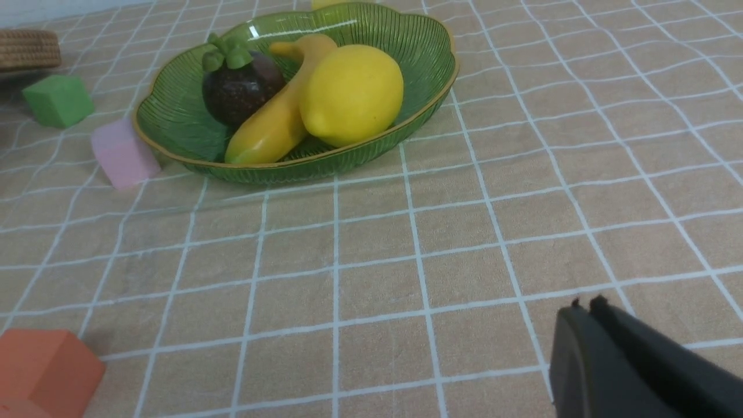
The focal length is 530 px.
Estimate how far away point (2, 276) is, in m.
0.340
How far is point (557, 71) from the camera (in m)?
0.430
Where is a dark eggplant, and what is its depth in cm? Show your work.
Pixel: (244, 79)
Edges: (204, 99), (257, 51)
Size in pixels = √((257 − 204)² + (99 − 51)²) = 72 px
Real size ≈ 5.4 cm
Depth = focal length × real size ÷ size in pixels = 530 × 5.4 ÷ 72 = 39.8 cm
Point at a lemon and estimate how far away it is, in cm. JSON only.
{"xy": [352, 97], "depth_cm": 35.0}
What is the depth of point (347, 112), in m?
0.350
